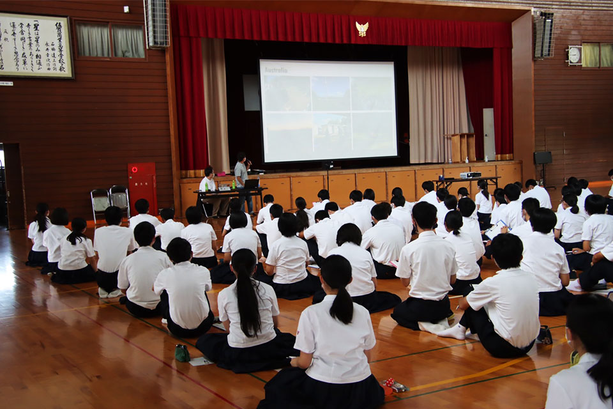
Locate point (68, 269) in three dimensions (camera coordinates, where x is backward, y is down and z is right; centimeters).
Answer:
(-566, 67, -246)

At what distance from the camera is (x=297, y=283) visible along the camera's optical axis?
16.0ft

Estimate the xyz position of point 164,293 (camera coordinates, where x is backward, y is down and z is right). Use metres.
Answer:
(-4.08, 0.66, -1.06)

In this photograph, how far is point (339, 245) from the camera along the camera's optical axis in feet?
14.2

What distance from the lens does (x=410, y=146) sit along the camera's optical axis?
46.2 feet

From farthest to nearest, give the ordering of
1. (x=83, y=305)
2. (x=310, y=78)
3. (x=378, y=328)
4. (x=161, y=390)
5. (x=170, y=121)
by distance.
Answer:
(x=310, y=78), (x=170, y=121), (x=83, y=305), (x=378, y=328), (x=161, y=390)

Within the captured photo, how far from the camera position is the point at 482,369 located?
122 inches

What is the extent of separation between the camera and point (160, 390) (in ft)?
9.68

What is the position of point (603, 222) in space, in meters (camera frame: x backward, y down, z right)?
(-4.82, 0.16, 2.61)

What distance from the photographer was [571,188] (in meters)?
6.79

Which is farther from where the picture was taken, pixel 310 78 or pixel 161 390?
pixel 310 78

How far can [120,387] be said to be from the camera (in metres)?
3.02

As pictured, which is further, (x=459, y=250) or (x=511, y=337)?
(x=459, y=250)

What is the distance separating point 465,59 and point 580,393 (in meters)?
14.1

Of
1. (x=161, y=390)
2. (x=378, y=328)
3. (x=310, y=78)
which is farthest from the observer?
(x=310, y=78)

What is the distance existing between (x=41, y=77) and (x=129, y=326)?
22.6 feet

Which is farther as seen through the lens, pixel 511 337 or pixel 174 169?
pixel 174 169

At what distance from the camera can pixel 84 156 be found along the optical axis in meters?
9.84

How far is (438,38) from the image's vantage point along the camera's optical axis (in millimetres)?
12453

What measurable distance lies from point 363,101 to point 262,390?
423 inches

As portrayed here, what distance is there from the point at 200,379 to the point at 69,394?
0.69 m

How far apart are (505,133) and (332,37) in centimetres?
504

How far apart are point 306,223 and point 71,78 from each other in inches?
233
